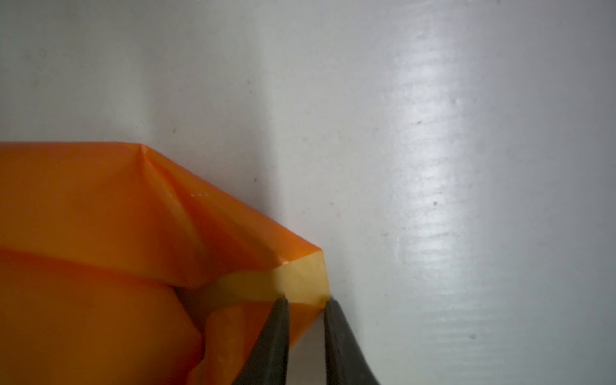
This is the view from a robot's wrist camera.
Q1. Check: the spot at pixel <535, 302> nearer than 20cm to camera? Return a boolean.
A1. True

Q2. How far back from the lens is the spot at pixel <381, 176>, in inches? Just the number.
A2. 3.5

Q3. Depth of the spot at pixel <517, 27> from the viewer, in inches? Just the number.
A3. 3.0

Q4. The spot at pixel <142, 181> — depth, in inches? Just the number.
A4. 3.2

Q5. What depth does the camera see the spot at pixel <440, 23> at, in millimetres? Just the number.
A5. 80

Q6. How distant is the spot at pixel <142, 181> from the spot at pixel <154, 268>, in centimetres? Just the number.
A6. 3.1

